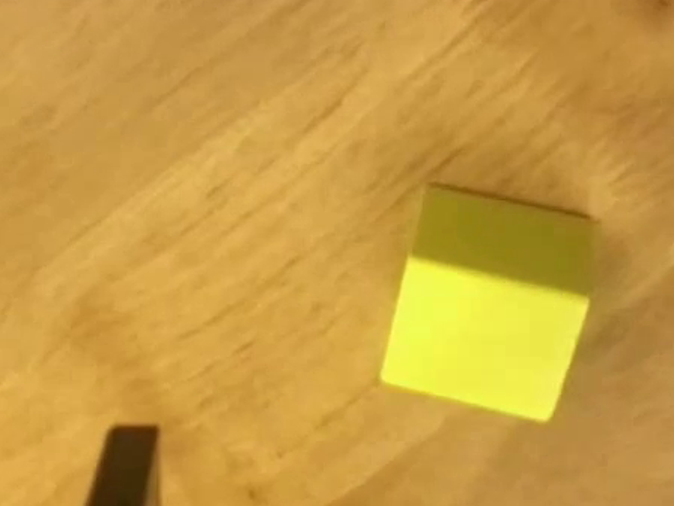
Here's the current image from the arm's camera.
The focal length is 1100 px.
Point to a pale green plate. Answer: can't see any pale green plate
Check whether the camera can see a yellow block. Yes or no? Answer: yes
